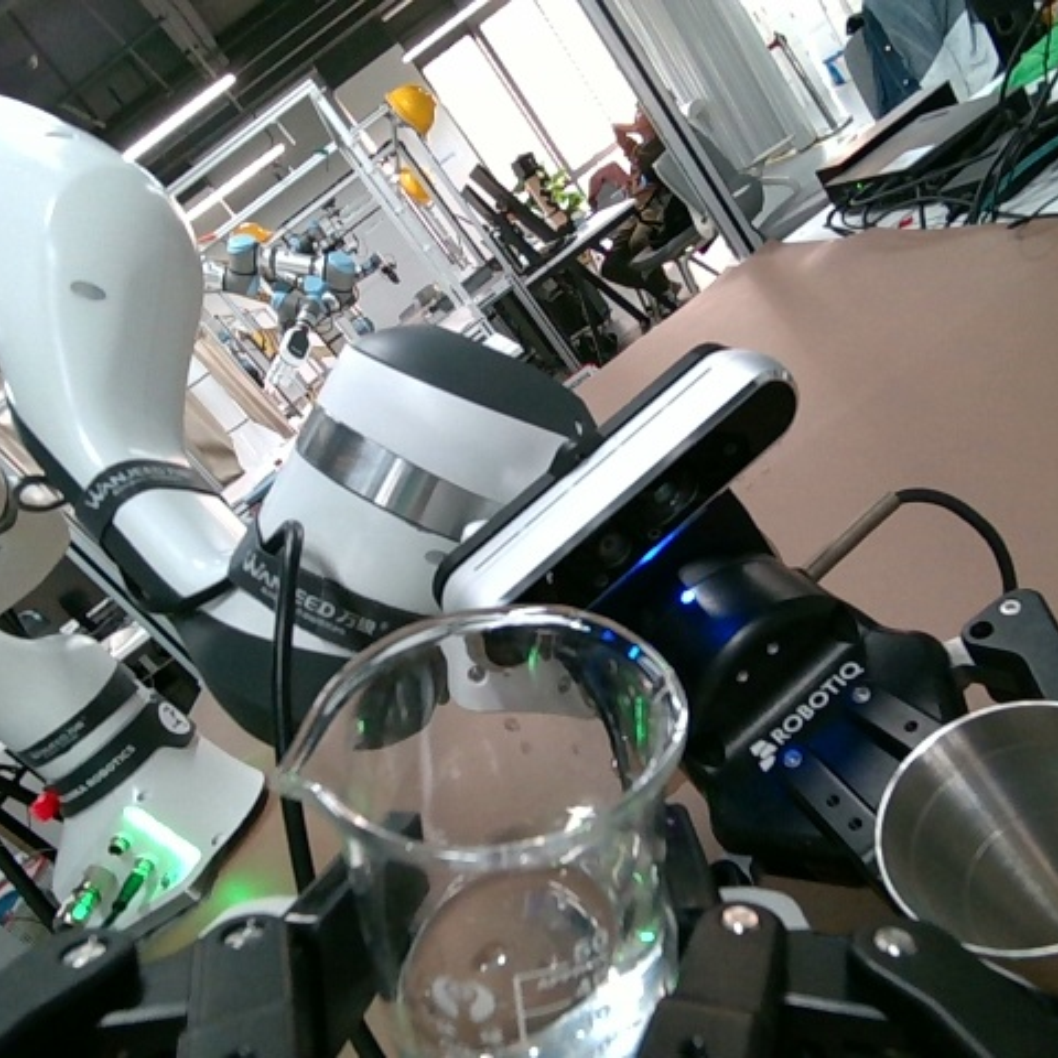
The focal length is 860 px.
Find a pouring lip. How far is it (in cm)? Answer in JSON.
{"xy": [549, 847], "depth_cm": 11.0}
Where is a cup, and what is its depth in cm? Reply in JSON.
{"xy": [490, 754], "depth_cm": 15.3}
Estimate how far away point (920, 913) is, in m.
0.152
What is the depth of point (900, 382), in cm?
72.2
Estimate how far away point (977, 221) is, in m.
0.931
